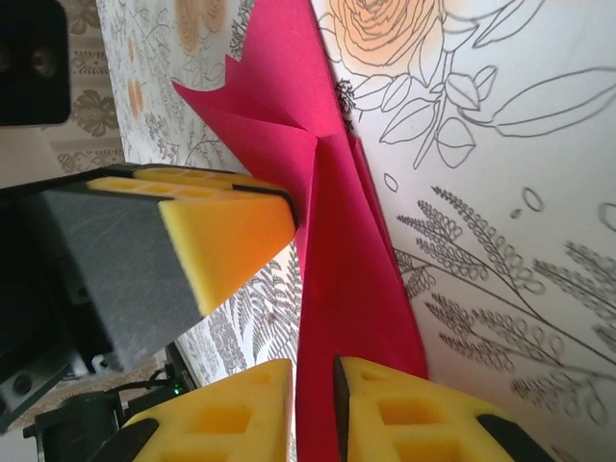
Q: Which way to the paper @ x=274, y=113 from the tool tip, left or right?
A. right B. left
A: B
Q: From what the wrist cam shows, up or down to be dead-on the paper @ x=274, y=113?
A. up B. down
A: A
Q: Robot, how far forward along the approach axis is the paper @ x=274, y=113 from your fingertips?
A. 4 cm B. 6 cm
A: B
